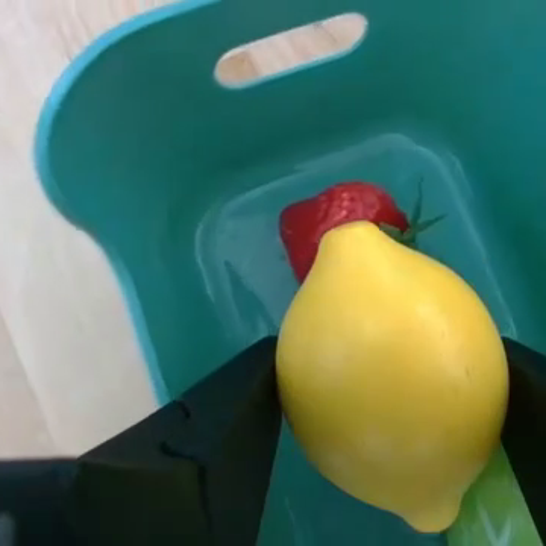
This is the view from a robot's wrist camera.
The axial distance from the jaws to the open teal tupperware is 0.6 cm.
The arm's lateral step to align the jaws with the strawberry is 1.3 cm to the left.
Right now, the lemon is 3.1 cm from the gripper tips.
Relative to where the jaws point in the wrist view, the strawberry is 3.0 cm up.
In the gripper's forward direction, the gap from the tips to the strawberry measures 2.7 cm.
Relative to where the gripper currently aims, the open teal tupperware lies 6.1 cm to the left and 3.6 cm up.
